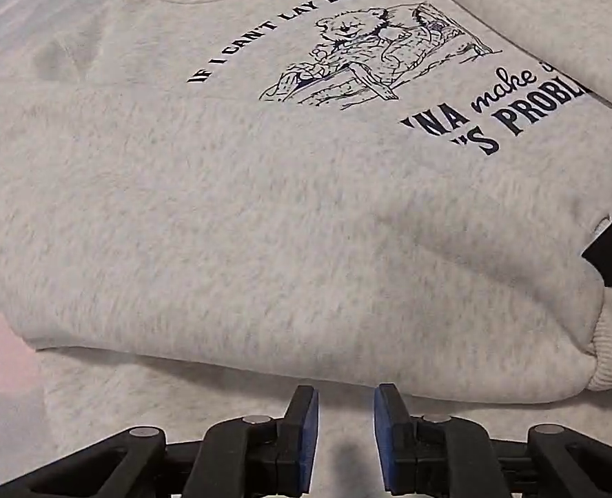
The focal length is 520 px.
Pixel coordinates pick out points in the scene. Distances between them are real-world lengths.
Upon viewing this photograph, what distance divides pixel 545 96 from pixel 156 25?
32.0 centimetres

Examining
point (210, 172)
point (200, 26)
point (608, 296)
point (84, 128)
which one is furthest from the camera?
point (200, 26)

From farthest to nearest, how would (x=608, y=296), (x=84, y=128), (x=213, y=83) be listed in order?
1. (x=213, y=83)
2. (x=84, y=128)
3. (x=608, y=296)

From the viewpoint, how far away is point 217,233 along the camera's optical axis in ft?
0.715

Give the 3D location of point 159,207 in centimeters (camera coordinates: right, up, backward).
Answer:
(-6.9, 2.0, -23.7)

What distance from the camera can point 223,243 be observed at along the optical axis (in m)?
0.213

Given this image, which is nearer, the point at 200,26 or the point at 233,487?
the point at 233,487

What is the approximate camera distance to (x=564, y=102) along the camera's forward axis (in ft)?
0.871

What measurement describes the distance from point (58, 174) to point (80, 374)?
0.374 ft

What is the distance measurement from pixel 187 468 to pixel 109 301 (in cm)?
14.0

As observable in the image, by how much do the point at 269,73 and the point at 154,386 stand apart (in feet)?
0.710

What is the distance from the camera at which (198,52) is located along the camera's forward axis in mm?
377

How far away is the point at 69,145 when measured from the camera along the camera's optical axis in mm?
287

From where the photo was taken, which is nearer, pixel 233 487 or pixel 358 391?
pixel 233 487

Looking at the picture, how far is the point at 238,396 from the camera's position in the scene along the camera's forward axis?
21.6 cm

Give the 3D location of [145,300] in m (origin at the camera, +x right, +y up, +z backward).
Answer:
(-0.066, -0.020, -0.206)

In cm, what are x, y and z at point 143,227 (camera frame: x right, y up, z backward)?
(-7.5, 1.1, -23.1)

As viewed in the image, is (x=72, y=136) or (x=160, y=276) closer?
(x=160, y=276)

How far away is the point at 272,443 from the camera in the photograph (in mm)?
101

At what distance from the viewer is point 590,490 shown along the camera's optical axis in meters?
0.064

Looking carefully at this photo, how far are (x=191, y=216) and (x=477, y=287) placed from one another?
12.6 cm

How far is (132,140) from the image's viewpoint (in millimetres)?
274

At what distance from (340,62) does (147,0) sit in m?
0.222
